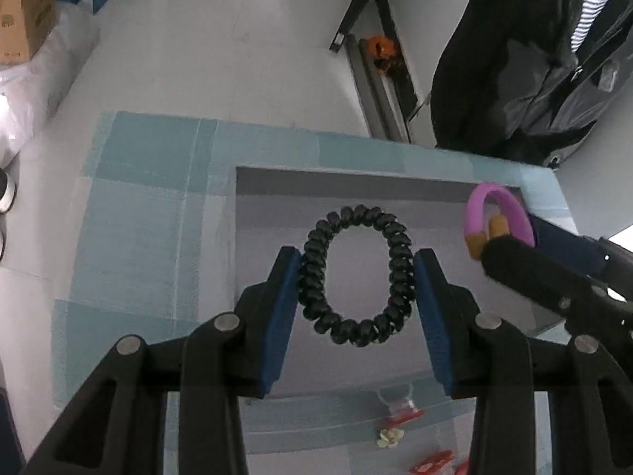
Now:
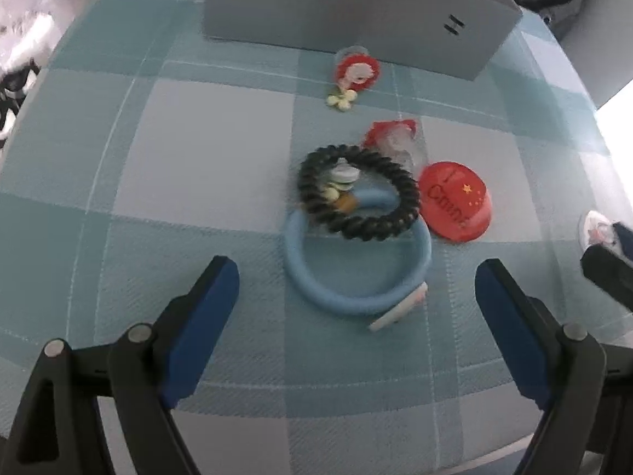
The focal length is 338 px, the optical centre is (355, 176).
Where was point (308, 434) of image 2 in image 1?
out of view
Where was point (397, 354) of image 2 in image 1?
out of view
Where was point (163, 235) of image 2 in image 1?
out of view
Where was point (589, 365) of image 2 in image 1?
on the gripper
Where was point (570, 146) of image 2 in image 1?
hidden
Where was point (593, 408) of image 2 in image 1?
on the gripper
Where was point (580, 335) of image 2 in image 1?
on the gripper
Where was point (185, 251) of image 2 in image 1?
out of view
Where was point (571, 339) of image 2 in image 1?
on the gripper
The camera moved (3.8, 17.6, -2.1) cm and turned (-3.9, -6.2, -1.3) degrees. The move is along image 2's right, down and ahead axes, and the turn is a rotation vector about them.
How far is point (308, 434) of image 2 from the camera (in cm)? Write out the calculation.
In image 1: out of view, so can't triangulate
Estimated depth ~ 9.4 cm
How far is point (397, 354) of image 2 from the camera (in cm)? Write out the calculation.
In image 1: out of view, so can't triangulate
Estimated depth ~ 11.9 cm
